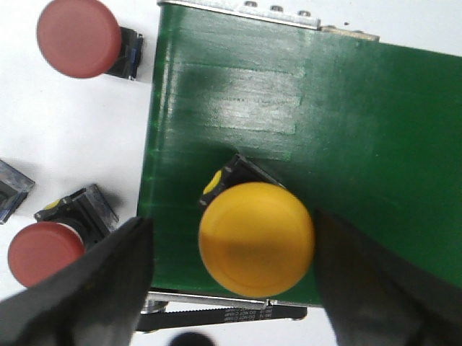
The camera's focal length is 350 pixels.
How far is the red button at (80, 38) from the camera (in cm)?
15.6
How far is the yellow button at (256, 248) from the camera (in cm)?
12.3
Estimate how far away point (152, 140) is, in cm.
18.5
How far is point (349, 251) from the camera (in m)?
0.101
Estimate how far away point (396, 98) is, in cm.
18.9
